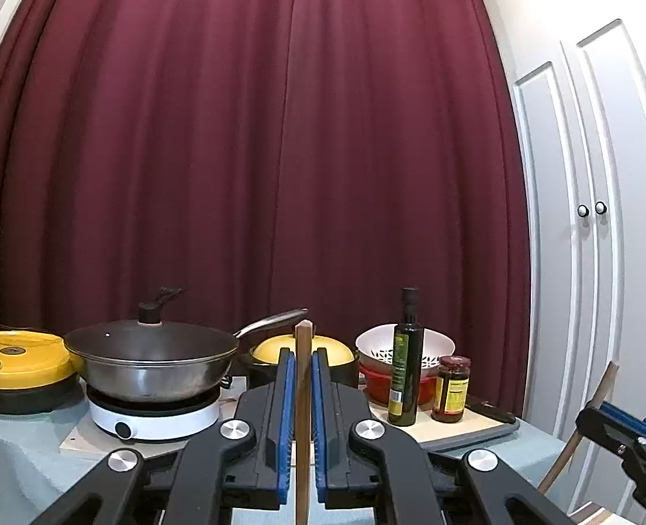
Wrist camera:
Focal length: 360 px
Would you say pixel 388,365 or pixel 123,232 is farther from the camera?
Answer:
pixel 123,232
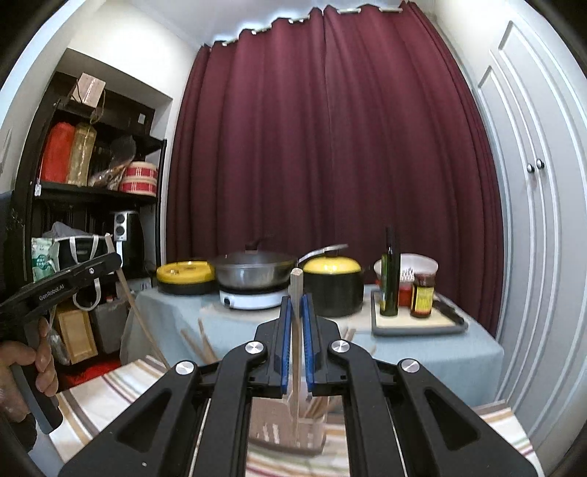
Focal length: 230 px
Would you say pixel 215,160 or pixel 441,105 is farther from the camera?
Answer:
pixel 215,160
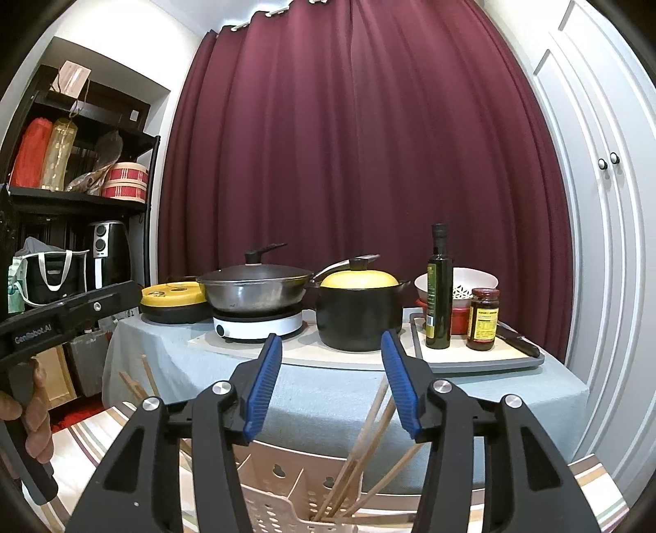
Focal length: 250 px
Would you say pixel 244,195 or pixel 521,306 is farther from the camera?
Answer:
pixel 244,195
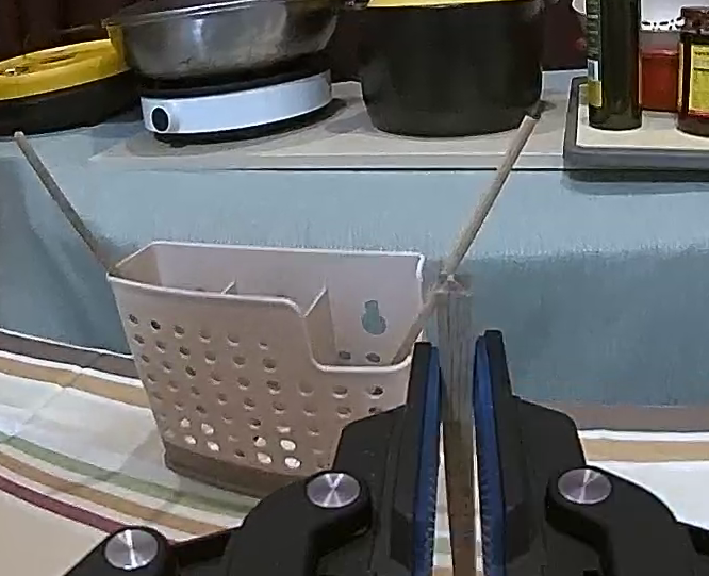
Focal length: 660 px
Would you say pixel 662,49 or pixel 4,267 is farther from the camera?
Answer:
pixel 4,267
